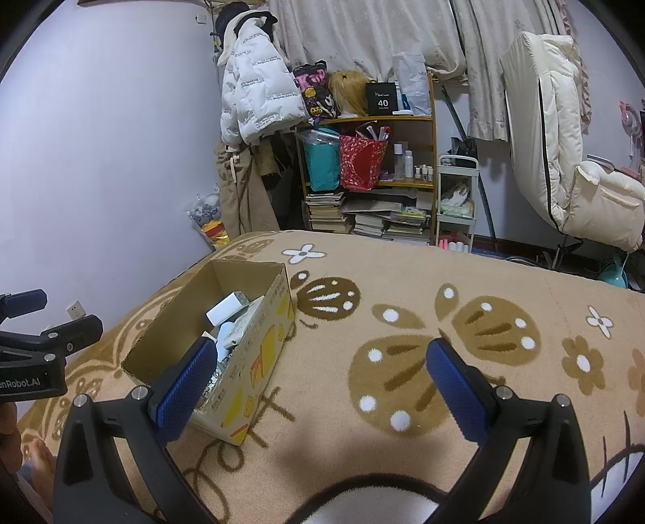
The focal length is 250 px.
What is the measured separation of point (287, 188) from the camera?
4.533ft

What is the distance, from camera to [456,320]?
353 mm

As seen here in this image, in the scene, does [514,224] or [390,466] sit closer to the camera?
[390,466]

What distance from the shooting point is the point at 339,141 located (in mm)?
1030

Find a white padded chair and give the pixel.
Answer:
(572, 161)

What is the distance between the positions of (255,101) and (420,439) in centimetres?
109.3

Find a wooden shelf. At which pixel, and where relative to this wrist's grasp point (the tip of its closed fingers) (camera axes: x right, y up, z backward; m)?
(404, 183), offset (0.390, 0.434, -0.956)

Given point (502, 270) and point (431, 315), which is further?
point (502, 270)

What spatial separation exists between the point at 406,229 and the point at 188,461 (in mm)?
1257

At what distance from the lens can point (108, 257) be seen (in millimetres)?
900

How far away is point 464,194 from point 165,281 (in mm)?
1633

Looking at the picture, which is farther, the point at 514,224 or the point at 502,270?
the point at 514,224

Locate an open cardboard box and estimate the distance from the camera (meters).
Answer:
(258, 362), 0.284 meters

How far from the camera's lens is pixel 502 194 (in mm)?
1076

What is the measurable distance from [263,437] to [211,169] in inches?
58.91

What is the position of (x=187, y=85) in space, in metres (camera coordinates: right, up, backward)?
(-0.802, 1.092, -1.030)

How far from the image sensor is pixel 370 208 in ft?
4.012

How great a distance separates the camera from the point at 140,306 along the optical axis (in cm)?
50.3

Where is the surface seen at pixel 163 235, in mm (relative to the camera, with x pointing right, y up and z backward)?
(-870, 179, -1167)

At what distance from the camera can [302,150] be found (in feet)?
3.828
